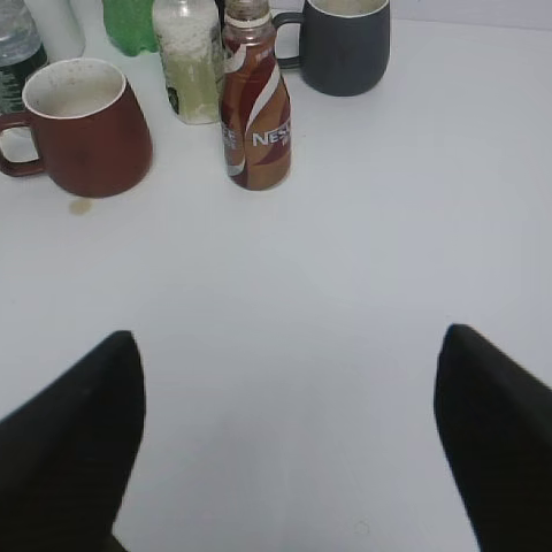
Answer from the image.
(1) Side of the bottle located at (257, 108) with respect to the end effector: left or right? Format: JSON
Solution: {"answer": "left"}
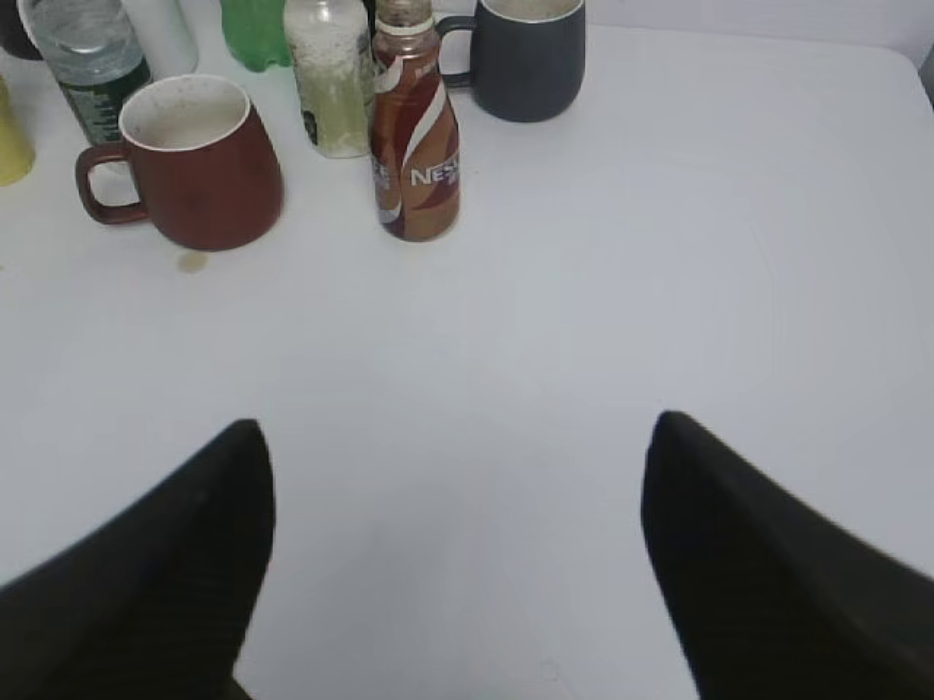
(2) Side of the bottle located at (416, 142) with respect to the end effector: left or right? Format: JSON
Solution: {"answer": "left"}
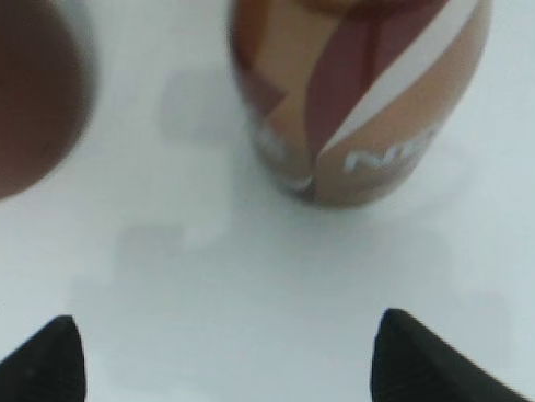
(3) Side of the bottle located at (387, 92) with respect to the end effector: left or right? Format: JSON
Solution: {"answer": "right"}
